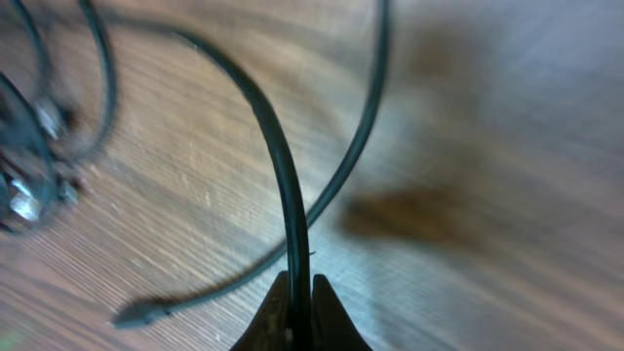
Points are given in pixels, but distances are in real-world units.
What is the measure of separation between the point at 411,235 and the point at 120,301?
15.7 centimetres

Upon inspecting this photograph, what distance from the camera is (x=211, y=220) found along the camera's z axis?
132 millimetres

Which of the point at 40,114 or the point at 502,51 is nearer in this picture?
the point at 502,51

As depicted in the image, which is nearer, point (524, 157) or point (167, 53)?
point (524, 157)

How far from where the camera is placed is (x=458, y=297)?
0.10 m

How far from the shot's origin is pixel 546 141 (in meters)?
0.09

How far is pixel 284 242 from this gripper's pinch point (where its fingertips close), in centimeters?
3.0

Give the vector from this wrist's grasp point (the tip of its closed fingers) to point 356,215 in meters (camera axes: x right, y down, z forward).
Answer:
(0.016, -0.020, 0.015)

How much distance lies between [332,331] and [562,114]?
80 millimetres

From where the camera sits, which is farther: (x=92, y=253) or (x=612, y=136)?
(x=92, y=253)

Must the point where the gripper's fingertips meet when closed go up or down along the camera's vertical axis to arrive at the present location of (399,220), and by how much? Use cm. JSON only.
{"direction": "up", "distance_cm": 1.9}

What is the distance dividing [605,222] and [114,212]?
18.7 cm

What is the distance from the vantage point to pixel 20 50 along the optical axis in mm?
148

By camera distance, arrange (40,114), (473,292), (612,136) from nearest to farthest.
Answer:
(612,136)
(473,292)
(40,114)

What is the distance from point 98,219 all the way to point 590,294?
0.20 metres

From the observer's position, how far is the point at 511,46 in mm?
83

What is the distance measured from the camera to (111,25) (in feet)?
0.41

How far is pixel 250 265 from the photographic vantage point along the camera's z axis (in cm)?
13.1

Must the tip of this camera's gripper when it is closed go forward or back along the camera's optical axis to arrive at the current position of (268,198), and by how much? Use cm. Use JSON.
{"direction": "forward", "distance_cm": 2.5}

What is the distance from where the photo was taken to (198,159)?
0.418 feet

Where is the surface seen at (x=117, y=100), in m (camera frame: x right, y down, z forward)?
(-0.082, -0.031, 0.135)

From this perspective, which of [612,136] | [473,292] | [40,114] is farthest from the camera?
[40,114]

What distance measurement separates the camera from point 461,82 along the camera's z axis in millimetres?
89

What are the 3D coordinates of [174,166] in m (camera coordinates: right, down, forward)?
(-0.057, -0.003, 0.132)

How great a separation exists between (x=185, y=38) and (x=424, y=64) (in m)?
0.09

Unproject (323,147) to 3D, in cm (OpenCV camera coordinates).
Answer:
(0.5, -0.9, 10.8)

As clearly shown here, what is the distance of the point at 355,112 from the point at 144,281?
0.13m
